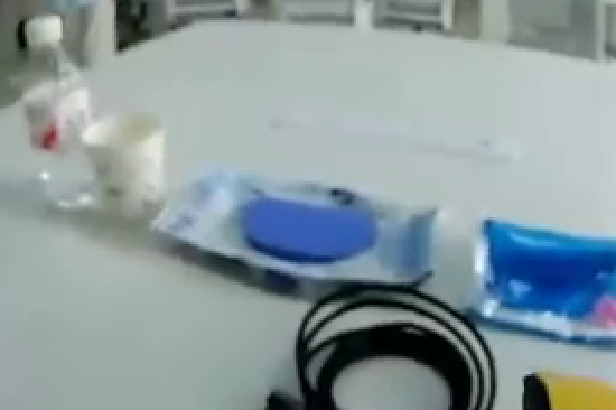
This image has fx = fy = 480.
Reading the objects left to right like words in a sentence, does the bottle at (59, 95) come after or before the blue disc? Before.
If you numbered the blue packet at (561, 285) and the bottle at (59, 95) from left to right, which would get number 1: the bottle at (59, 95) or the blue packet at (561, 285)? The bottle.
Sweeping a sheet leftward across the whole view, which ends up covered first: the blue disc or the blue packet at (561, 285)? The blue packet.
